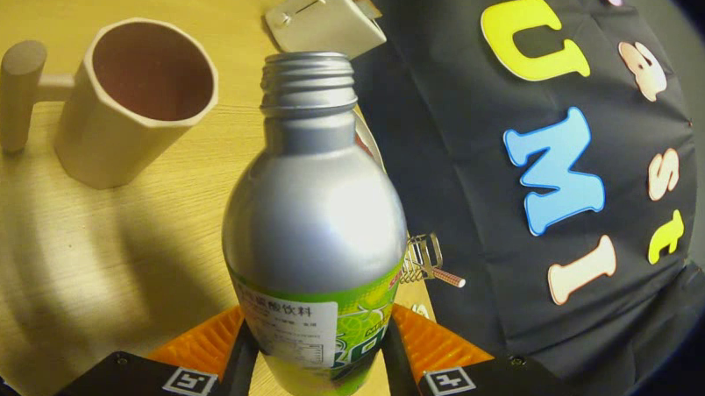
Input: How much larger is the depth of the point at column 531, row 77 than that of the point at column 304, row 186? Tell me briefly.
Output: It's 51.3 cm deeper.
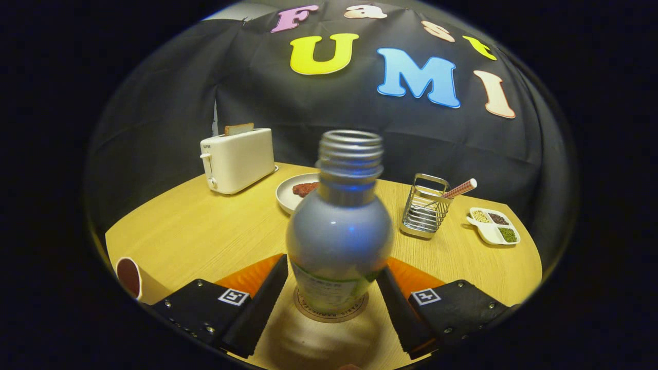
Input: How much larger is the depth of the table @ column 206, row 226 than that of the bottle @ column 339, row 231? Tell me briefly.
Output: It's 18.8 cm deeper.
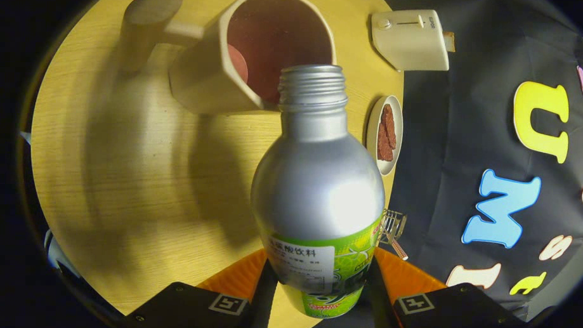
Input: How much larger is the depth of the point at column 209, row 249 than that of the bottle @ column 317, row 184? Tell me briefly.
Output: It's 15.2 cm deeper.
